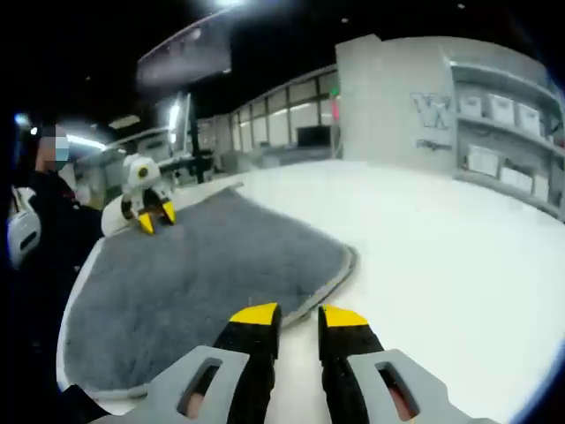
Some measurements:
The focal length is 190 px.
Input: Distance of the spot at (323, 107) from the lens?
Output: around 334.9 centimeters
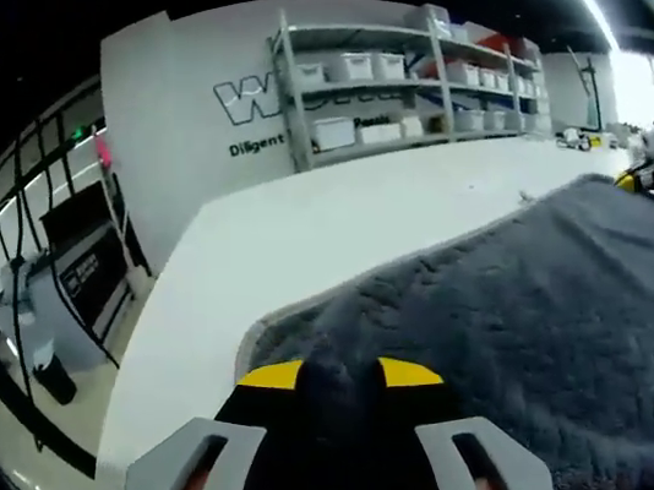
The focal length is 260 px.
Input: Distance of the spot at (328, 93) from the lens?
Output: around 230.9 centimeters
